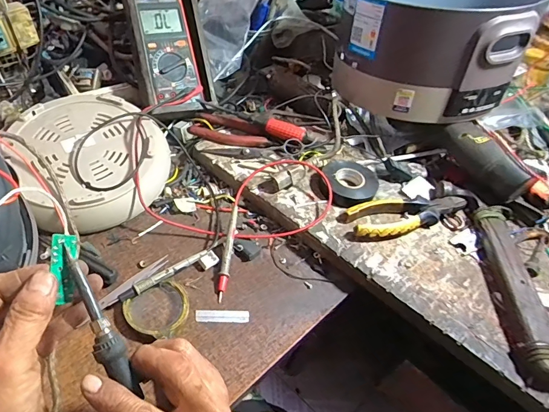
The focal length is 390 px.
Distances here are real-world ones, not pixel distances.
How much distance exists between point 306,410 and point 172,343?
1.01 m

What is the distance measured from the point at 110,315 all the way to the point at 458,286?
38.1cm

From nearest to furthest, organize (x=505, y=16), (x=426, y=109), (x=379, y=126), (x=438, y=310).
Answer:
1. (x=438, y=310)
2. (x=505, y=16)
3. (x=426, y=109)
4. (x=379, y=126)

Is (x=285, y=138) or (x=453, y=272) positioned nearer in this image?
(x=453, y=272)

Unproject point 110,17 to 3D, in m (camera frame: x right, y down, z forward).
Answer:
(-0.264, -0.301, 0.602)

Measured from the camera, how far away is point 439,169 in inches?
23.82

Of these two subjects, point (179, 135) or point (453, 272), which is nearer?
point (453, 272)

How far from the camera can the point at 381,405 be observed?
1.15 meters

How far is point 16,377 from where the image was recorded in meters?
0.20

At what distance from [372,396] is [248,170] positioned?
2.949 ft

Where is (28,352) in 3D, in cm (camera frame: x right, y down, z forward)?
(-14.5, 8.6, 20.9)

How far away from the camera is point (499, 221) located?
53.1cm

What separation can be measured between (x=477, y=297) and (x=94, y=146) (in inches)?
19.11

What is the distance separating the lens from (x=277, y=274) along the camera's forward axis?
0.47m

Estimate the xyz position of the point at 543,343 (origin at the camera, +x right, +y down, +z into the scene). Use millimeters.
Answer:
(246, 129, 409)

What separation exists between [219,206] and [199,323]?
0.572 ft

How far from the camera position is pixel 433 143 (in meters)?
0.59

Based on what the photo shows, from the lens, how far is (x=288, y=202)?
513 mm

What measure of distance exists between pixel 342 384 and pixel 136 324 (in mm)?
950

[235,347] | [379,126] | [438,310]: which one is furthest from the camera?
[379,126]

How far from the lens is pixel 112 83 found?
1.970 feet

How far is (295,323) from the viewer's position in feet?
1.42

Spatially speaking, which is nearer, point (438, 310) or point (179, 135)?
point (438, 310)
